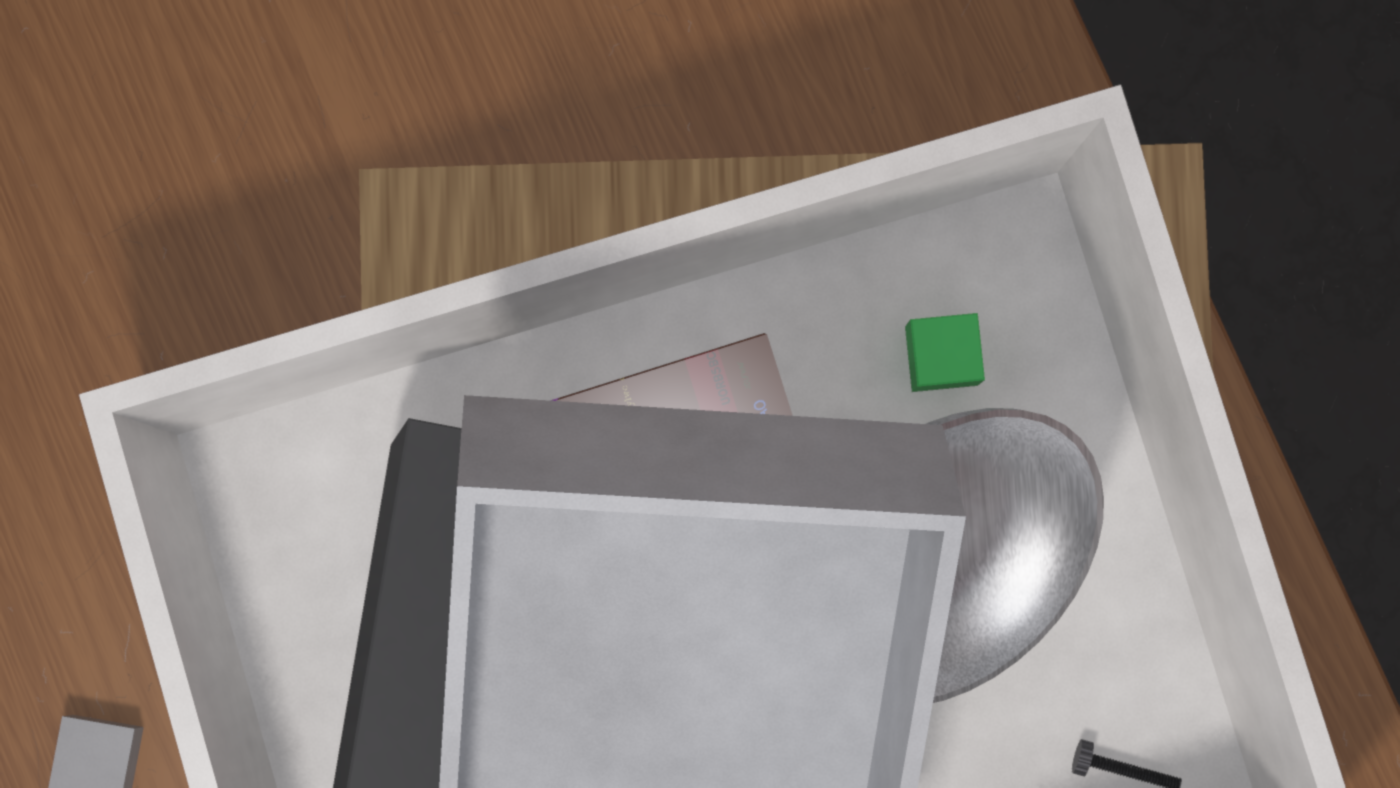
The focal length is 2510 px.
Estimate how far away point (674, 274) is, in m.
1.00
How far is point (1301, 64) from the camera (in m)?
1.90
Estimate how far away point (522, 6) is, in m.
1.05
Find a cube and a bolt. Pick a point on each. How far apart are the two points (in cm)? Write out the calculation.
Cube: at (944, 352), depth ≈ 101.1 cm
Bolt: at (1118, 767), depth ≈ 101.5 cm
Offset across the image ≈ 18.2 cm
Depth offset = 101.5 - 101.1 = 0.4 cm
Total distance = √(offset across the image² + depth offset²) = √(18.2² + 0.4²) = 18.2 cm
